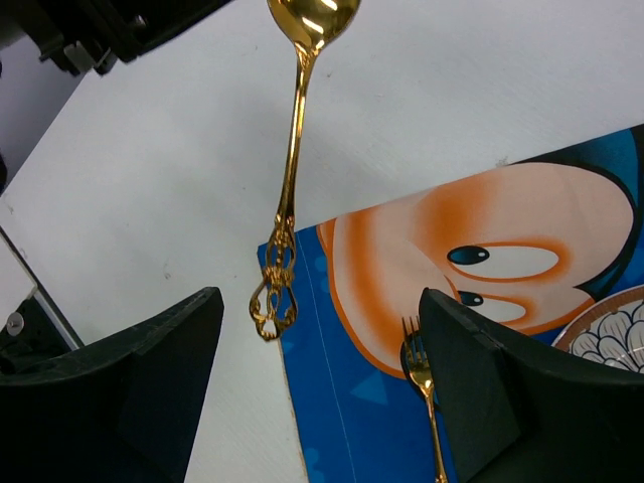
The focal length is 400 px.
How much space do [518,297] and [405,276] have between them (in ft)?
0.304

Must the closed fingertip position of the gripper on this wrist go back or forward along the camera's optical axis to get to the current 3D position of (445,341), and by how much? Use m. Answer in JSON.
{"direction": "back", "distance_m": 0.034}

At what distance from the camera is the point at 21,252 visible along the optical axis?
51.3cm

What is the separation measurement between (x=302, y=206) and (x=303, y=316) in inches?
4.20

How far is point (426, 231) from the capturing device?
351 millimetres

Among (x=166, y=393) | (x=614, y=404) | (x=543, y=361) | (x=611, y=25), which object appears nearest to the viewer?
(x=614, y=404)

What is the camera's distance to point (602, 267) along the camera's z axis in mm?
305

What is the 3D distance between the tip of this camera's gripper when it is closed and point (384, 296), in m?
0.217

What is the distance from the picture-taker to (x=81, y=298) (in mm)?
472

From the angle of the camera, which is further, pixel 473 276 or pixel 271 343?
pixel 271 343

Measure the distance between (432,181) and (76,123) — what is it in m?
0.452

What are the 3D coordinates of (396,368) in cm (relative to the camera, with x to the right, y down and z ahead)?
(6.8, 11.2, 34.5)

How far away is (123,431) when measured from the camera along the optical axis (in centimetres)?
7.7

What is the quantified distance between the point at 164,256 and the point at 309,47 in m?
0.334

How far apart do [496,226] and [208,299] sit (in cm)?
27.7

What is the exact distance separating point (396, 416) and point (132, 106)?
454 mm

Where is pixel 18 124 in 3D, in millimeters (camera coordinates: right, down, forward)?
(-402, -155, 524)

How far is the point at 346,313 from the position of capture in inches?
14.37

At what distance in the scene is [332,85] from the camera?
0.399m

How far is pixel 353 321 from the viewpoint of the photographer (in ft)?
1.188

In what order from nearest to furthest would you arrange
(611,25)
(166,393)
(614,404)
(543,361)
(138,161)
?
(614,404)
(543,361)
(166,393)
(611,25)
(138,161)

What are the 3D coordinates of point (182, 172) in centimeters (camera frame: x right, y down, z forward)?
(-15.3, -7.6, 44.5)

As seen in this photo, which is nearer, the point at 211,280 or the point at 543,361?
the point at 543,361

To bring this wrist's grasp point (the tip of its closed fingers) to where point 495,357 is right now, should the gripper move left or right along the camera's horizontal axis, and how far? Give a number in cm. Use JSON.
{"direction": "right", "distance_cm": 3.7}

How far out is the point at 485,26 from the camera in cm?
35.7

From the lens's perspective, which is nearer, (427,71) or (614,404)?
(614,404)

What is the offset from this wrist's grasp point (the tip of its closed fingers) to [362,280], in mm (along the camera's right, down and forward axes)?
(40, 16, 215)
